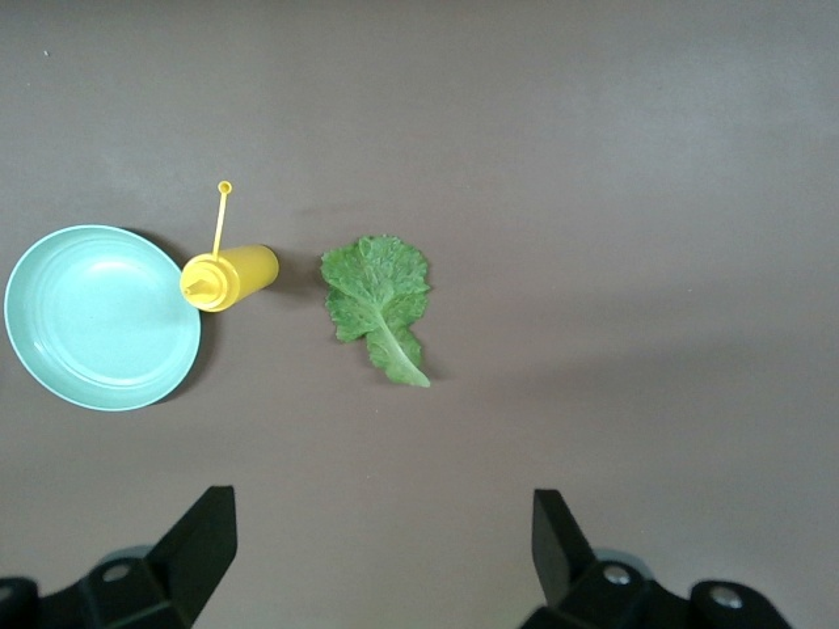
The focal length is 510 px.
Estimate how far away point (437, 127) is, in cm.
52.6
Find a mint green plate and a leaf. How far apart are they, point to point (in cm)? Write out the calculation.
Mint green plate: at (102, 326), depth ≈ 54.6 cm
Leaf: at (374, 275), depth ≈ 53.7 cm
Difference in the image plane ≈ 30.1 cm
Depth difference = 54.6 − 53.7 = 0.9 cm
Distance = √(difference in the image plane² + depth difference²) = √(30.1² + 0.9²) = 30.1 cm
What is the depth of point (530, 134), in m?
0.530
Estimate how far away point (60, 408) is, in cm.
56.7
